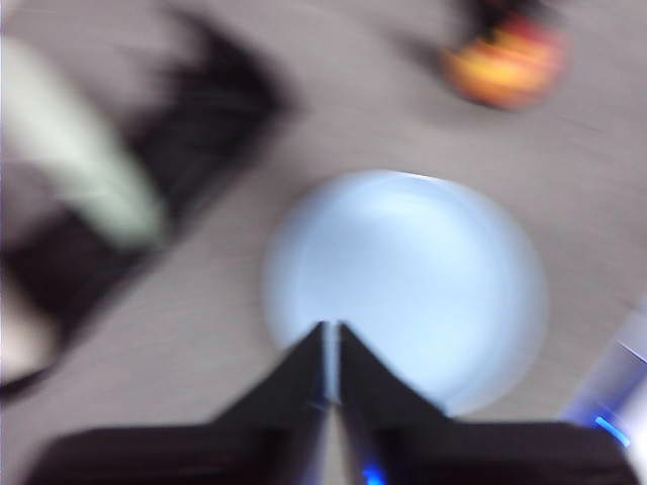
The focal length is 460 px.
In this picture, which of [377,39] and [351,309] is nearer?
[351,309]

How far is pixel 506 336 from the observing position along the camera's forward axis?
0.37 meters

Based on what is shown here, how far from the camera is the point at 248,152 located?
0.47m

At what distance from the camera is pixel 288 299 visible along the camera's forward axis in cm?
40.1

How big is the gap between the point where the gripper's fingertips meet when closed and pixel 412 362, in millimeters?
273

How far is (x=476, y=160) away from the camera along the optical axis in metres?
0.42

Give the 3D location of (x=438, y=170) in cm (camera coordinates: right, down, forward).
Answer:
(9.8, -6.7, 42.2)

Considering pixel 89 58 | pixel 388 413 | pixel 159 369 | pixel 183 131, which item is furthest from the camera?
pixel 89 58

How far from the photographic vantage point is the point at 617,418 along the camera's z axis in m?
0.34

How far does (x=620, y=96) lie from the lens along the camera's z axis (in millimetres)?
408

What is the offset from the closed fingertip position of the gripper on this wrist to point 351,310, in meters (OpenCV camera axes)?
(0.017, 0.029, 0.276)

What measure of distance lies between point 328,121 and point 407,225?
136 millimetres

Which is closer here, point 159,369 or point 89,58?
point 159,369

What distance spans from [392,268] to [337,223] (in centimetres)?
6.7

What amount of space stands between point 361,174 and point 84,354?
31.2cm

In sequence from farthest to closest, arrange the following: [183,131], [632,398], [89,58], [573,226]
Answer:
[89,58], [183,131], [573,226], [632,398]

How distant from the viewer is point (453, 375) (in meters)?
0.37

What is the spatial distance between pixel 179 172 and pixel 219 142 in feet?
0.19

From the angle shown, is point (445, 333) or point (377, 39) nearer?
point (445, 333)

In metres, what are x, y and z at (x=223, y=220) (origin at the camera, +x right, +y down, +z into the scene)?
(-0.105, -0.022, 0.450)

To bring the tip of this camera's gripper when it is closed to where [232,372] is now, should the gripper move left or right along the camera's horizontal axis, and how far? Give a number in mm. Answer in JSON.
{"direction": "left", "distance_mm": 89}

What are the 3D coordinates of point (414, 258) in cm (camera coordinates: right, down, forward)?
(7.3, 1.3, 40.2)

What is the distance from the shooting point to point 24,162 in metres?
0.51

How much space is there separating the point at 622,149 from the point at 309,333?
0.39 meters

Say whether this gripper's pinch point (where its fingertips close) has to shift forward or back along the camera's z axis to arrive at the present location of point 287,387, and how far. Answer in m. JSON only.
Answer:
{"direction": "back", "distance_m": 0.032}

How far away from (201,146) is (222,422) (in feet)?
1.35

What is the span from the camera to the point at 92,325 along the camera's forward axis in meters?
0.44
